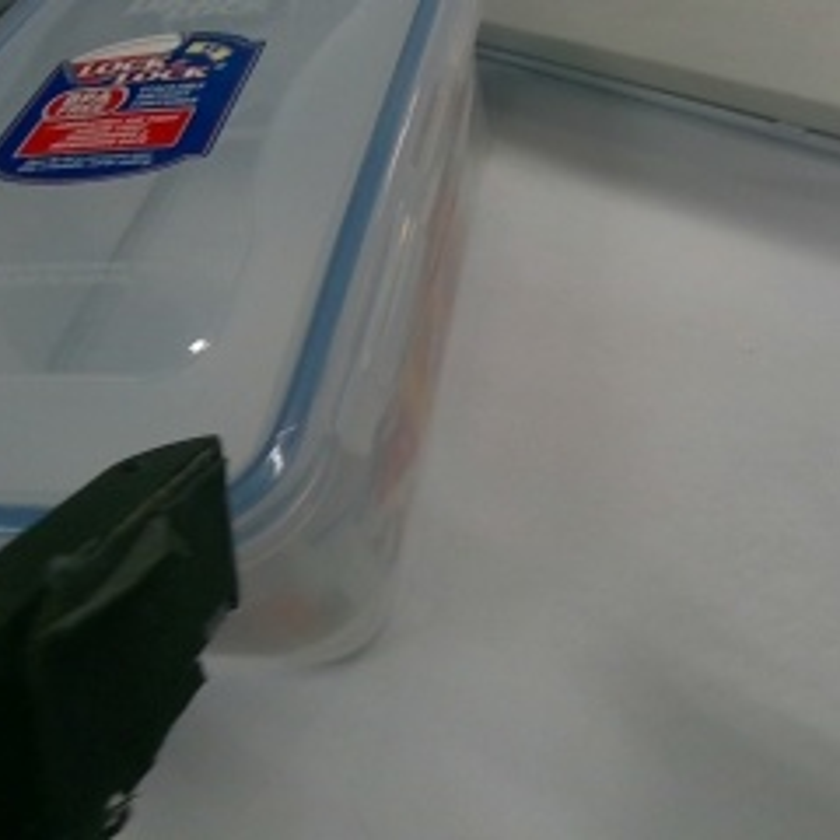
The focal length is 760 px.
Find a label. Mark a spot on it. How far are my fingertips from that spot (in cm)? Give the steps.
Where the fingertips would meet: pixel (583, 463), depth ≈ 11.2 cm
Label: pixel (145, 78), depth ≈ 20.5 cm
Ahead = object depth − fingertip depth = 20.5 − 11.2 = 9.3 cm
Right of the fingertips ≈ -11.2 cm
Down from the fingertips ≈ -9.9 cm
Distance = √(ahead² + right² + down²) = √(9.3² + (-11.2)² + (-9.9)²) = 17.6 cm
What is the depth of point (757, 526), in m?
0.16
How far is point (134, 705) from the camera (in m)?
0.07
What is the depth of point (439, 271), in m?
0.21
